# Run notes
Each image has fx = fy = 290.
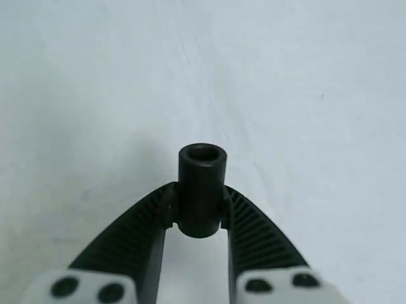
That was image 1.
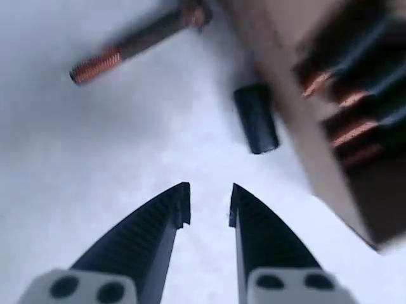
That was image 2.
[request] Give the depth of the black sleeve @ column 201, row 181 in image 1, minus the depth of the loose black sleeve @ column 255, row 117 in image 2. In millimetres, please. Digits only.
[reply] -25
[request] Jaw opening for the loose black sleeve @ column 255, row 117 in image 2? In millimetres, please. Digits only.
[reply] 16
